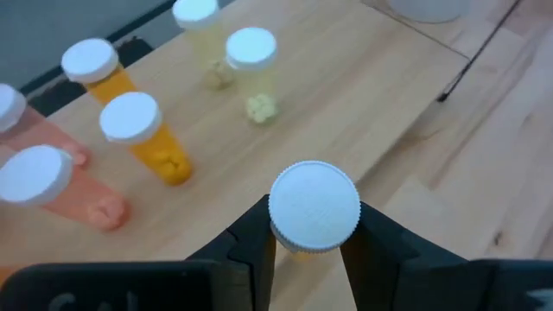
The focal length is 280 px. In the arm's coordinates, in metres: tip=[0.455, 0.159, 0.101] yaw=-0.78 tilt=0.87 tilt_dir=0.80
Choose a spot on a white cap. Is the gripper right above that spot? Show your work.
White cap: pixel (314, 195)
Spot straight below the gripper: (305, 207)
Gap right in the picture: about 0.001 m
Gap up in the picture: about -0.006 m (measured in the arm's xy plane; from this camera angle, the point appears above the landing spot)
Picture right, in the arm's axes = (cos(yaw), sin(yaw)) = (cos(-0.78), sin(-0.78)) = (0.711, -0.703)
Picture up, in the arm's axes = (-sin(yaw), cos(yaw)) = (0.703, 0.711)
Move = gap right * picture right + gap up * picture up = 0.001 * (0.711, -0.703) + (-0.006) * (0.703, 0.711) = (-0.004, -0.005) m
New position = tip + move = (0.455, 0.159) + (-0.004, -0.005) = (0.451, 0.154) m
Length of the move = sqrt((-0.004)^2 + (-0.005)^2) = 0.006 m
Lined up (within 0.02 m)? 0.006 < 0.02, so yes
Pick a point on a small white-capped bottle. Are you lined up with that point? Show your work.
Small white-capped bottle: pixel (252, 42)
Spot straight below the gripper: (305, 207)
Gap right in the picture: about -0.024 m
Gap up in the picture: about 0.087 m
Picture right, in the arm's axes = (cos(yaw), sin(yaw)) = (cos(-0.78), sin(-0.78)) = (0.711, -0.703)
Picture up, in the arm's axes = (-sin(yaw), cos(yaw)) = (0.703, 0.711)
Move = gap right * picture right + gap up * picture up = -0.024 * (0.711, -0.703) + 0.087 * (0.703, 0.711) = (0.044, 0.079) m
New position = tip + move = (0.455, 0.159) + (0.044, 0.079) = (0.499, 0.238) m
Length of the move = sqrt(0.044^2 + 0.079^2) = 0.090 m
Lined up (within 0.02 m)? 0.090 >= 0.02, so no
